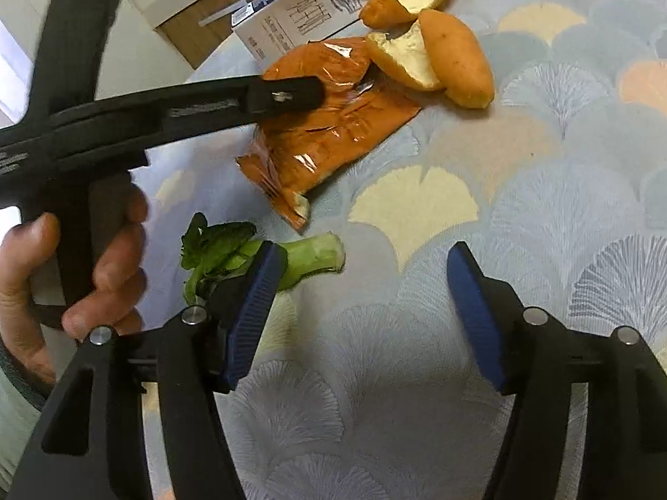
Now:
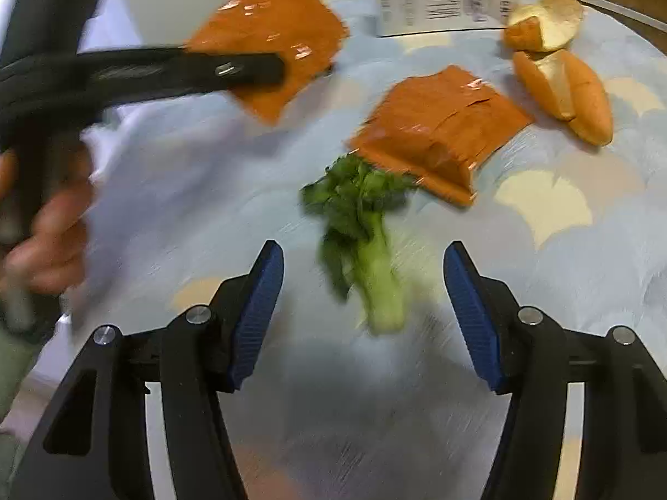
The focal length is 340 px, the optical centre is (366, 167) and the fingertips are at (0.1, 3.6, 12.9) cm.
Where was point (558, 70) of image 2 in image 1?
[419, 35]
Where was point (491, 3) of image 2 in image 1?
out of view
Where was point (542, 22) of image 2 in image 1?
out of view
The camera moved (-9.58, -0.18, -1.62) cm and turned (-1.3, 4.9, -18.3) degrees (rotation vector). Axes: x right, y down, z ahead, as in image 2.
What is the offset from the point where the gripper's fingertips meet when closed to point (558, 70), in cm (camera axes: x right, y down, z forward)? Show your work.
Match in image 1: (419, 35)
Lens distortion: too large to triangulate
Estimated depth ≈ 19.4 cm
Right of the camera ≈ 12.8 cm
Down from the camera ≈ -6.5 cm
Offset = (right, down, depth) − fingertips = (12.8, -6.5, 19.4) − (0.1, 3.6, 12.9) = (12.7, -10.1, 6.5) cm
Between the fingers? no
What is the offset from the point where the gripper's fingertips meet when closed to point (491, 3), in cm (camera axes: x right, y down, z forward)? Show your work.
Match in image 1: out of view, so can't triangulate
Estimated depth ≈ 26.1 cm
Right of the camera ≈ 11.0 cm
Down from the camera ≈ -14.6 cm
Offset = (right, down, depth) − fingertips = (11.0, -14.6, 26.1) − (0.1, 3.6, 12.9) = (10.9, -18.2, 13.2) cm
Between the fingers? no
